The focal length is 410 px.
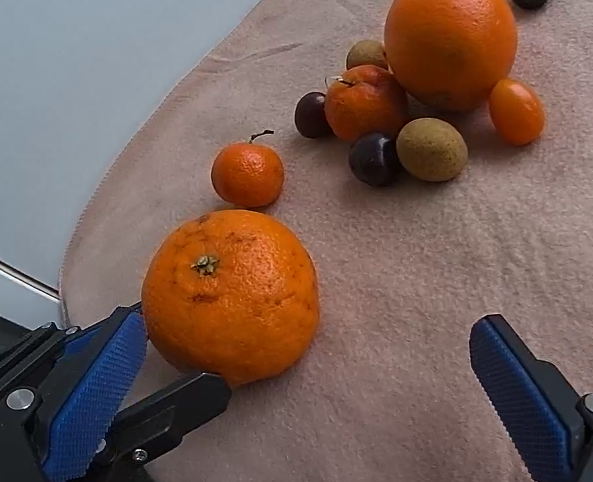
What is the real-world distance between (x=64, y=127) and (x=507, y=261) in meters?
0.30

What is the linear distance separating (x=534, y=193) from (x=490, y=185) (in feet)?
0.06

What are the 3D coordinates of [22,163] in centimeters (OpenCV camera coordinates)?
(-20.7, -5.3, 25.6)

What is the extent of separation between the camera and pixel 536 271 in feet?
0.43

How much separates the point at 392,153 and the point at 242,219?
0.07 m

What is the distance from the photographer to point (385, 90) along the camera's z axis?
0.18m

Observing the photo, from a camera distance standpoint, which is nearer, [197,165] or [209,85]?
[197,165]

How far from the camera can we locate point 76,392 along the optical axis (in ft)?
0.25

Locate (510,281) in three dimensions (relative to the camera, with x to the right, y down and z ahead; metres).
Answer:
(0.078, 0.016, 0.135)

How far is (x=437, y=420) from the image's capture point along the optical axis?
0.13m

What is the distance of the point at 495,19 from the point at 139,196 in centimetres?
25.3

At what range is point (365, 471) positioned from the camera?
0.13 m

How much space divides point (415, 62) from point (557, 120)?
7.1 centimetres

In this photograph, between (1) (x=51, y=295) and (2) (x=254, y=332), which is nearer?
(2) (x=254, y=332)

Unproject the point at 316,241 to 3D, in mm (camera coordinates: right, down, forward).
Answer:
(9, 0, 190)

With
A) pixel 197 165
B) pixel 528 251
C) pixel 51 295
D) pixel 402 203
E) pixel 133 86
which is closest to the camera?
pixel 528 251

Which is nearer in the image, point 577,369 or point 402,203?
point 577,369

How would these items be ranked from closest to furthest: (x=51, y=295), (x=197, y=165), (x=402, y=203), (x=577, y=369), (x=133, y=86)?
(x=577, y=369) → (x=402, y=203) → (x=197, y=165) → (x=133, y=86) → (x=51, y=295)

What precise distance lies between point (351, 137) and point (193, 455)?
0.557 feet

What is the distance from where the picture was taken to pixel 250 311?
5.43 inches

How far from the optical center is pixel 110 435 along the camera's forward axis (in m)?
0.11

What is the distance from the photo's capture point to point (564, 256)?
0.13 m

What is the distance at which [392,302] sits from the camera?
15.7 cm
